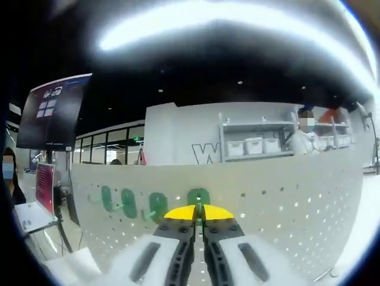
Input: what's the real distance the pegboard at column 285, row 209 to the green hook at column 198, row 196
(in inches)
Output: About 4.5 inches, straight-line.
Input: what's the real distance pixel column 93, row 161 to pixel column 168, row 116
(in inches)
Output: About 145.7 inches, straight-line.
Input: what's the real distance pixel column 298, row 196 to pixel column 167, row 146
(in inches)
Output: About 102.9 inches, straight-line.
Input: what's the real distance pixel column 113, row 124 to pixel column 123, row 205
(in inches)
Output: About 173.3 inches, straight-line.
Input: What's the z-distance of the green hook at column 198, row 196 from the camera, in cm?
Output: Around 13.5 centimetres.
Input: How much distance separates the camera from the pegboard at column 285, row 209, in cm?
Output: Its depth is about 11.5 centimetres.
